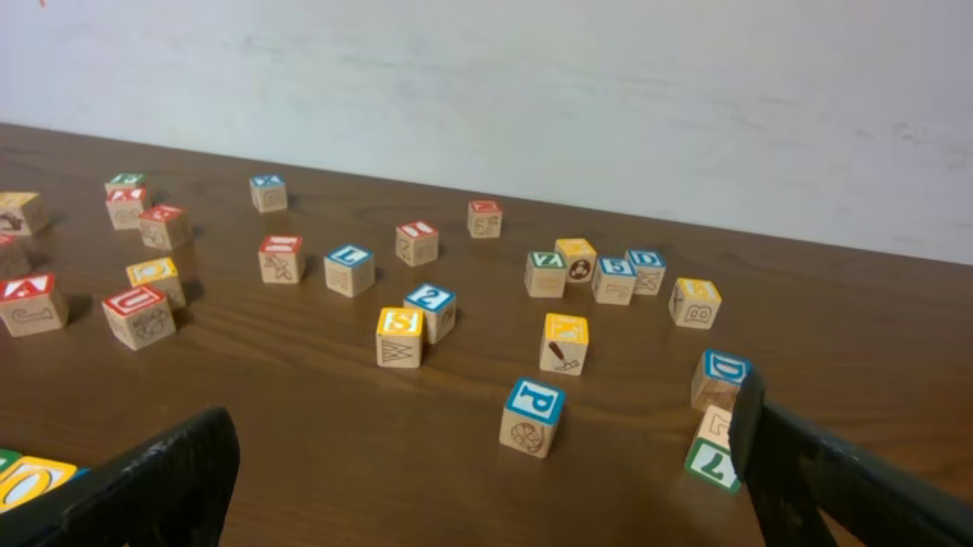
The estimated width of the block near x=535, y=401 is 0.03 m.
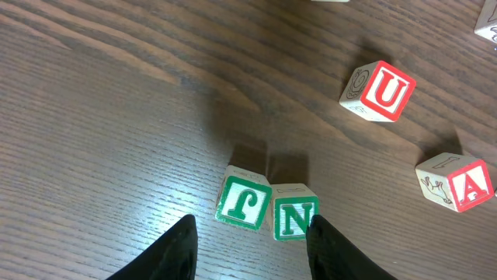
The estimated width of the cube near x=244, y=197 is 0.03 m.
